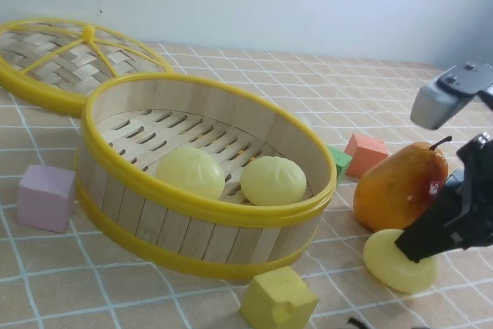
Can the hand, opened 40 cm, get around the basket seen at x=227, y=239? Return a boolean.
True
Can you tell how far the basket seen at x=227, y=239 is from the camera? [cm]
Approximately 40.8 cm
